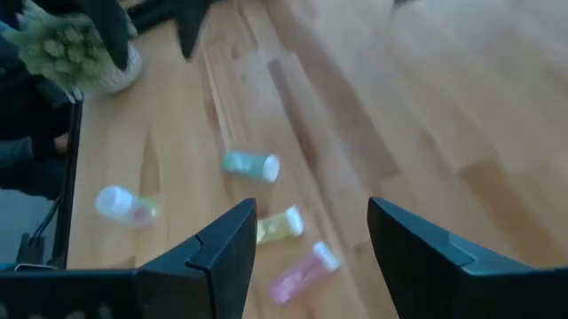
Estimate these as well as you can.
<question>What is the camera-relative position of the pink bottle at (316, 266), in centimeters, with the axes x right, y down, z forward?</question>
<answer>(2.5, 10.0, 26.9)</answer>
